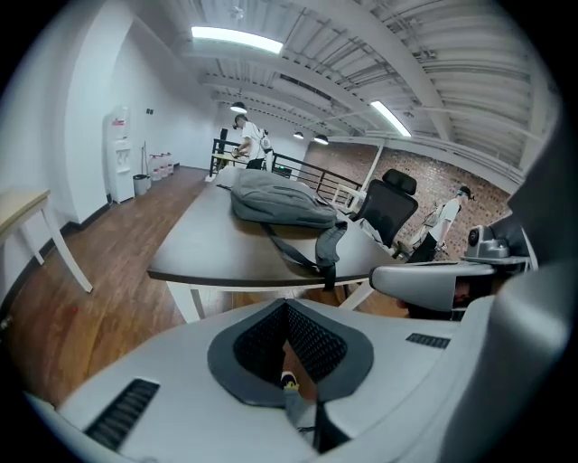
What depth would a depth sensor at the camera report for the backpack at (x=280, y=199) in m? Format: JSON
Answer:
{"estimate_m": 0.43}
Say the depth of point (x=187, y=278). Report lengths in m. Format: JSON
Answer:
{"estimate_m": 0.22}
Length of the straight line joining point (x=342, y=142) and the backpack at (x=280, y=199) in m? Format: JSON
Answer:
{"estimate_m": 5.71}
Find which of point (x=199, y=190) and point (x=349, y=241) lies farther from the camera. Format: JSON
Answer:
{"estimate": "point (x=199, y=190)"}
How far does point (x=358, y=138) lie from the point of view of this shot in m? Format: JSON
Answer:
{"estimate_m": 3.96}
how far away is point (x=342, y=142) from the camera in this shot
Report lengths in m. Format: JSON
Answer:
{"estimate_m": 4.55}
